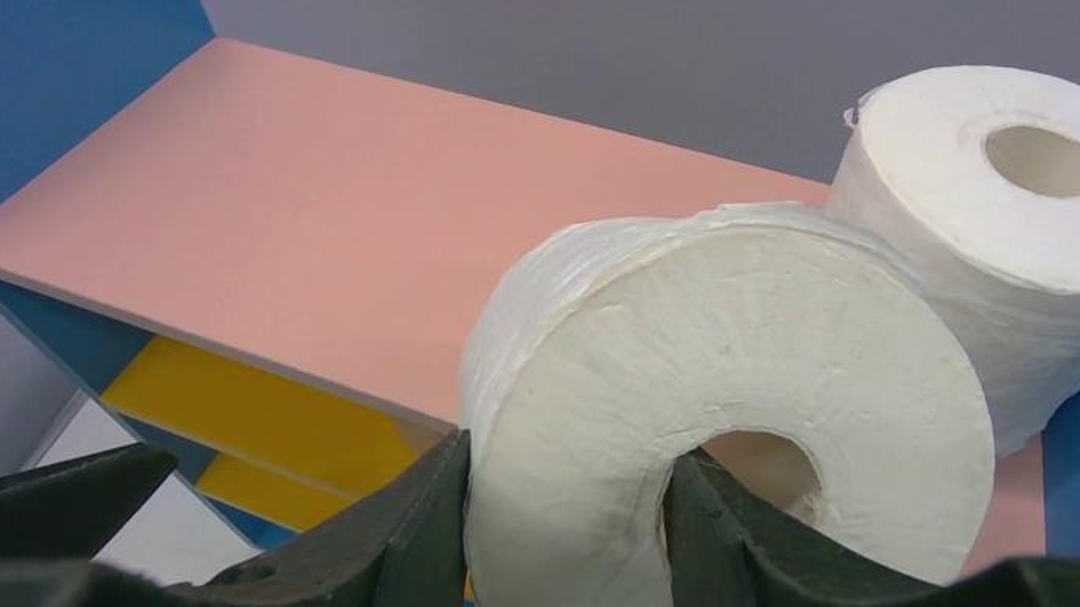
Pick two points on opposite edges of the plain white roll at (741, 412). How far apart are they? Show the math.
Real size ≈ 10.0 cm
Opposite edges: (471, 567), (928, 306)
Size in the image = √((928 - 471)² + (567 - 306)²) = 526 px
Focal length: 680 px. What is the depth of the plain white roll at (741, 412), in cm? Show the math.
Distance = focal length × real size / size in the image = 680 × 10.0 / 526 = 12.9 cm
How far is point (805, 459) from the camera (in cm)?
13.3
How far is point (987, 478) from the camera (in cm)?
14.0
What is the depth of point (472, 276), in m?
0.310
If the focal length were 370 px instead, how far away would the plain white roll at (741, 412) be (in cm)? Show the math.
Distance = focal length × real size / size in the image = 370 × 10.0 / 526 = 7.0 cm
